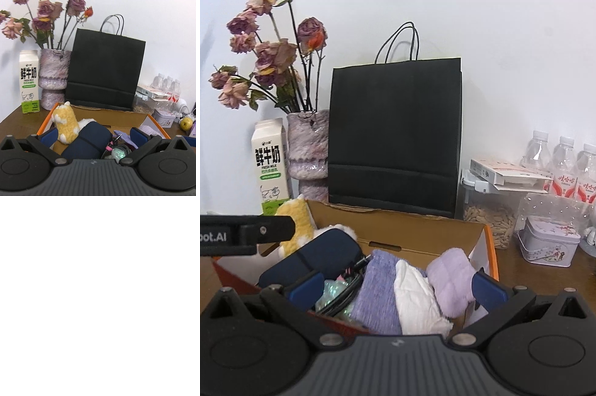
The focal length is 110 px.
(1) How far is it from the brown table @ x=12, y=125 over to the black paper bag @ x=105, y=68? In centimeters, please.
Solution: 37.4 cm.
(2) depth from camera for the brown table @ x=12, y=125
In centimeters, please.
Solution: 28.0 cm.
(3) Can you estimate how far the point at x=143, y=78 is from the point at x=1, y=68? In centimeters, please.
Solution: 77.7 cm.
(4) What distance separates the black paper bag @ x=105, y=68 from the camera? In centimeters, please.
Solution: 38.0 cm.
(5) Nearer to camera: the point at x=146, y=36, or the point at x=61, y=125?
Solution: The point at x=61, y=125.
(6) Judging from the image, how far is the point at x=61, y=125 from the point at x=94, y=127? In centimeters, please.
Solution: 8.1 cm.
(7) What's the camera depth reading for the point at x=110, y=107? In centimeters, please.
Solution: 42.2 cm.
(8) Report the depth value at the point at x=108, y=88. In centimeters, please.
Solution: 40.3 cm.
